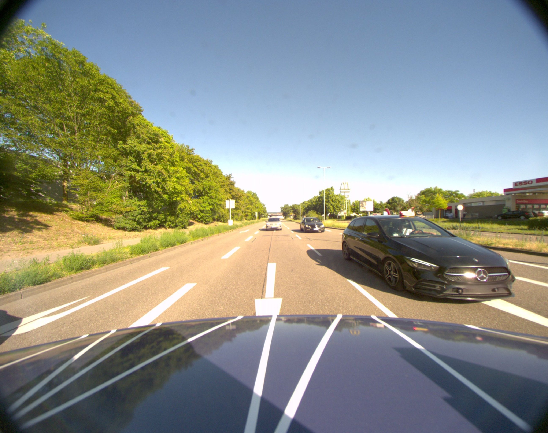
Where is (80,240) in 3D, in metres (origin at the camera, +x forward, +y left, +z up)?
(10.54, 10.66, -1.18)

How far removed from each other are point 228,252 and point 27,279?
611 centimetres

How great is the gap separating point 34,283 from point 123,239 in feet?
30.1

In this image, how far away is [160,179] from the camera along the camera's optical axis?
14926mm

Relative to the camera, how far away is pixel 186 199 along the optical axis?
20313 mm

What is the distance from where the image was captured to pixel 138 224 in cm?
1495

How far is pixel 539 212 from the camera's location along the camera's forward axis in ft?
111

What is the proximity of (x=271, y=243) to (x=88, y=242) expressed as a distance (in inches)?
381

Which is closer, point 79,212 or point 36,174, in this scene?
point 36,174

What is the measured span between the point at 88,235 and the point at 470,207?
61.0 meters

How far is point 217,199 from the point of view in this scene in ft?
98.3

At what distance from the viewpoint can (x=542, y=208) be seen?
115 feet

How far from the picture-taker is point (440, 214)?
5804 centimetres

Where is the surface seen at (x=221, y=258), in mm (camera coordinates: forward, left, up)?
(8229, 2276, -1698)

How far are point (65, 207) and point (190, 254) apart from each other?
39.3 feet

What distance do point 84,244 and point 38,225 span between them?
2.78 meters

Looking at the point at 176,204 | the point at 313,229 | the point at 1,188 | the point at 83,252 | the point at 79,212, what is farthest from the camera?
the point at 176,204

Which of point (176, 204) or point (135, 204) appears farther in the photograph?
point (176, 204)

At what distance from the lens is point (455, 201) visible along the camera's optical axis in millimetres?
61443

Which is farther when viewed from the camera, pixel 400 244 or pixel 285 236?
pixel 285 236

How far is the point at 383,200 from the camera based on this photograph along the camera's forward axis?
207 ft

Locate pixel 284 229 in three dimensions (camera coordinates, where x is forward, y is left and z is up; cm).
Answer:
(2530, -122, -139)

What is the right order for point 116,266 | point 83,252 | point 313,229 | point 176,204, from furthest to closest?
point 176,204
point 313,229
point 83,252
point 116,266
